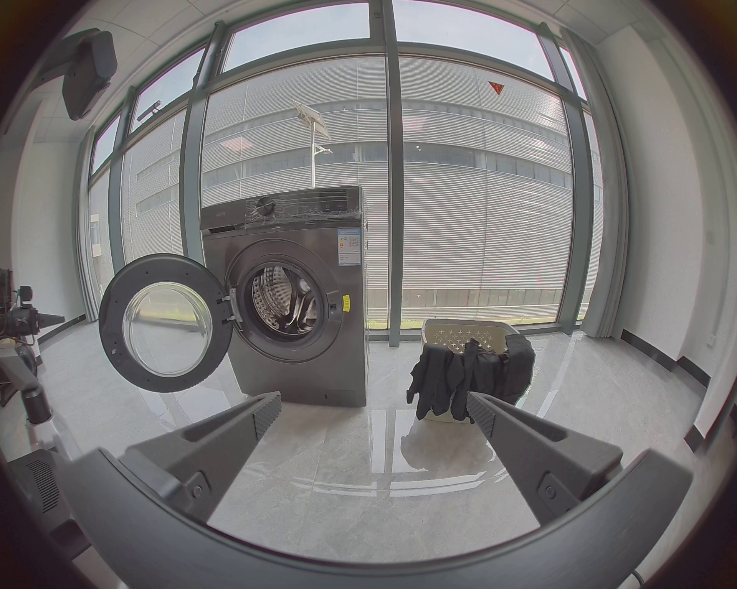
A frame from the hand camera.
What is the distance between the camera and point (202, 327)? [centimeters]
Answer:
Approximately 56 centimeters
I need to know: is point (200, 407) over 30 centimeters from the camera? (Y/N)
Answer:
Y
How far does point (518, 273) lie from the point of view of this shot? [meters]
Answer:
Approximately 1.23 meters
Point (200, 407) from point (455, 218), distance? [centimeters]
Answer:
Approximately 172 centimeters
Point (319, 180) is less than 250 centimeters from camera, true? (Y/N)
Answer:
Y
